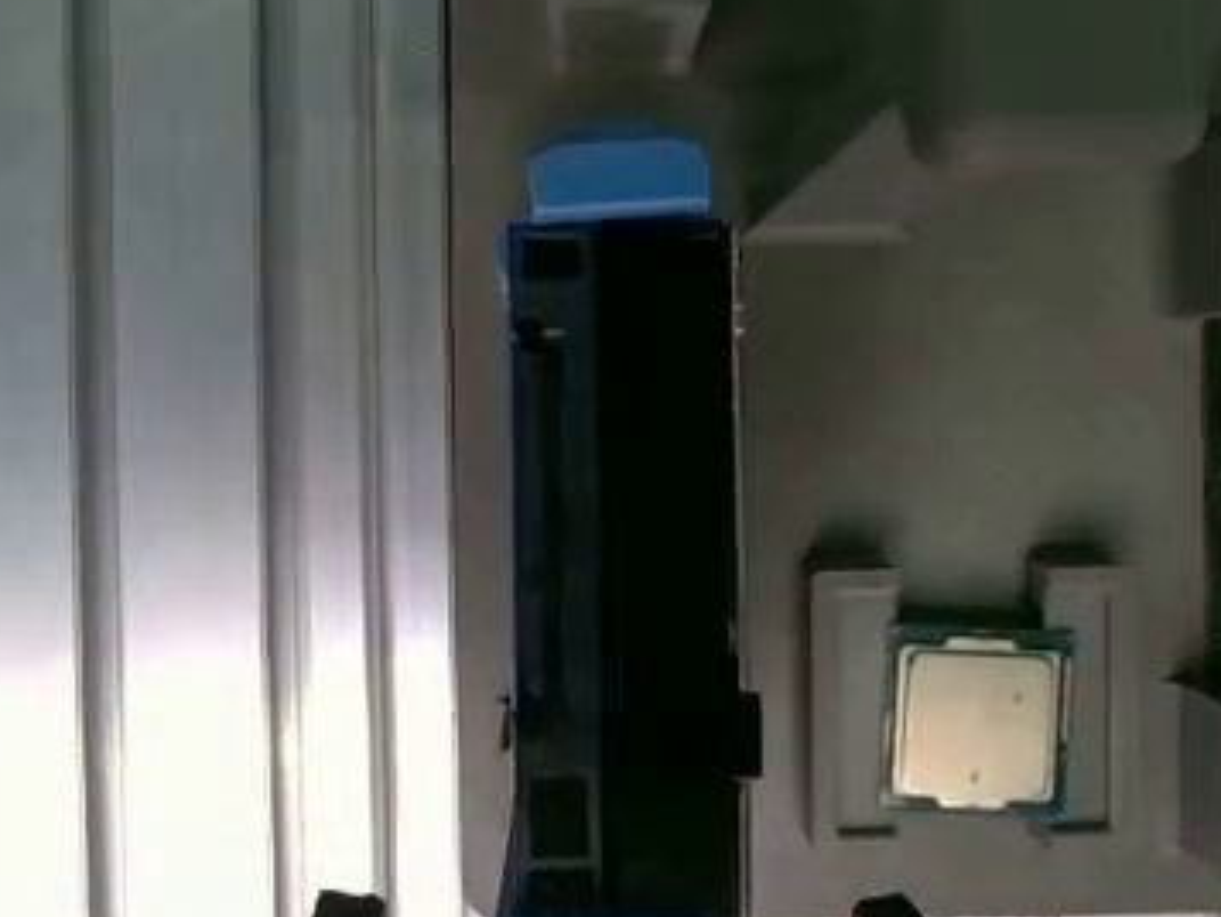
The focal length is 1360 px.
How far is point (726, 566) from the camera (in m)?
0.132
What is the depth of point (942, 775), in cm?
26.8
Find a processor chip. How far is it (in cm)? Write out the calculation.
Pixel: (976, 699)
Opposite edges: (972, 810), (978, 632)
Size in the image = √((978 − 972)² + (810 − 632)²) = 178 px
True size ≈ 3.5 cm
Distance from the camera = focal length × true size / size in the image = 1360 × 3.5 / 178 = 26.7 cm
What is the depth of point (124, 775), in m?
0.290
